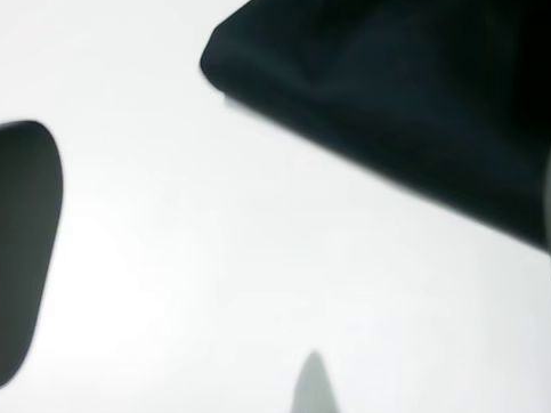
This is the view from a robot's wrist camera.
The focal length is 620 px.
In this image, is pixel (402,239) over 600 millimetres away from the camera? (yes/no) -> no
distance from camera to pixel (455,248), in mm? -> Somewhere near 246 millimetres.
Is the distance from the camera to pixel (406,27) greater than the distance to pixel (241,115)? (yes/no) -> no
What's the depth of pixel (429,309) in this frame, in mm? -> Around 244 millimetres.
